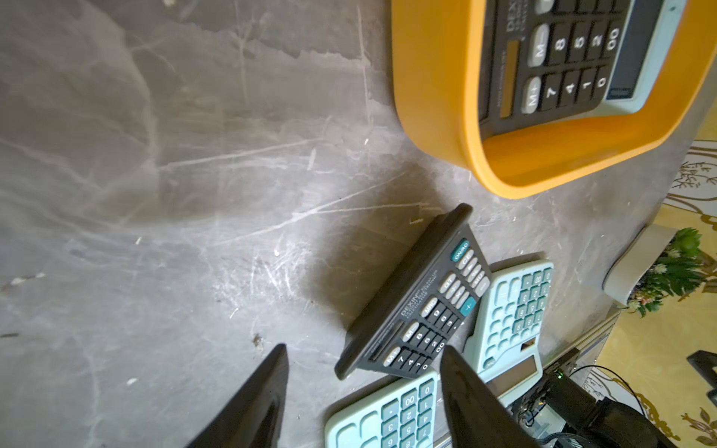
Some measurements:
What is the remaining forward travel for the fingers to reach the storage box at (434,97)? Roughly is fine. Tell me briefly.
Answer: About 49 mm.
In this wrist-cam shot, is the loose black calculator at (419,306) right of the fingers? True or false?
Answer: True
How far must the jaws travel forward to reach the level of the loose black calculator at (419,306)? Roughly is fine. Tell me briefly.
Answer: Looks like 72 mm.
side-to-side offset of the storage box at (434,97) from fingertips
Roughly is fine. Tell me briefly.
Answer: From here, 30 mm to the right.
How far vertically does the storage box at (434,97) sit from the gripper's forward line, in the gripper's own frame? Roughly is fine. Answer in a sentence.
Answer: Jog 83 mm up.
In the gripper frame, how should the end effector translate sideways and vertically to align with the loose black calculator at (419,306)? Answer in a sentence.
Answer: Move the gripper 42 mm to the right and 47 mm down.
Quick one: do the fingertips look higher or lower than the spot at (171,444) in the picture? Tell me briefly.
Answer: In the picture, the fingertips appear higher than the spot at (171,444).
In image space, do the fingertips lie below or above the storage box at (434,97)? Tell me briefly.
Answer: In the photo, the fingertips are below the storage box at (434,97).
